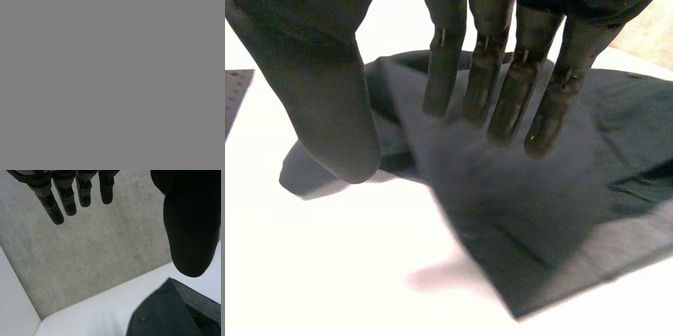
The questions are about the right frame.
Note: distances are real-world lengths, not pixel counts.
How far is the spot at (662, 16) to the spot at (646, 19)? About 3.9 cm
The spot at (646, 19) is how far from the camera? About 71.6 cm
What depth would a depth sensor at the camera report for the spot at (662, 16)? About 68.2 cm
